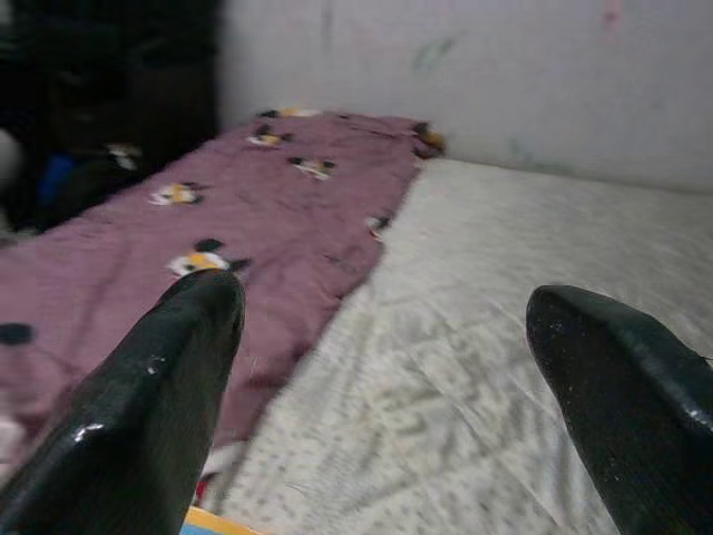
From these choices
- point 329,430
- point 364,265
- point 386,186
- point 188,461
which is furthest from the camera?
point 386,186

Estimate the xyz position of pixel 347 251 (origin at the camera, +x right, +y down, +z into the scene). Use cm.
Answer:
(-2.1, -3.0, 82.0)

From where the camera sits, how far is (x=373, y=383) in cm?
58.0

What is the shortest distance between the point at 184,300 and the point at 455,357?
0.583 m

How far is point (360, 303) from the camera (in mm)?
724

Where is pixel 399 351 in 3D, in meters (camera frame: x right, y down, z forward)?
(0.057, 0.116, 0.633)

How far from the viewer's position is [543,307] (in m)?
0.096

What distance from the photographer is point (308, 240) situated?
846 mm

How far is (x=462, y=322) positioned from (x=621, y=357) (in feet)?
2.086

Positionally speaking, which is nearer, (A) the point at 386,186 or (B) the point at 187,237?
(B) the point at 187,237

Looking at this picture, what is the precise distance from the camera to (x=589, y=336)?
78mm

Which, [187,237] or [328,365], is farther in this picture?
[187,237]

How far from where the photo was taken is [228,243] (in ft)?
2.764

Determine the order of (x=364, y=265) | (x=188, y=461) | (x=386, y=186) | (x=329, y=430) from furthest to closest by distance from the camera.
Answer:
(x=386, y=186) > (x=364, y=265) > (x=329, y=430) > (x=188, y=461)

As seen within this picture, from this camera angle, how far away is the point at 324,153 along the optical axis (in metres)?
1.212

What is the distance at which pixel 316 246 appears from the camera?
0.826m

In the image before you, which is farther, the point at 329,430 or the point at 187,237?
the point at 187,237

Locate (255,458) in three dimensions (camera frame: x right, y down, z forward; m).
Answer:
(-0.110, 0.204, 0.486)

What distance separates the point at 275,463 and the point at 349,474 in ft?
0.260

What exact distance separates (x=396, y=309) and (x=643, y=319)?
0.644m

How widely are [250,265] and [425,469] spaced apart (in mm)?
443

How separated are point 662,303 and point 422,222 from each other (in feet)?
1.502

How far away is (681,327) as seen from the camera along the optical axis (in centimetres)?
70.2
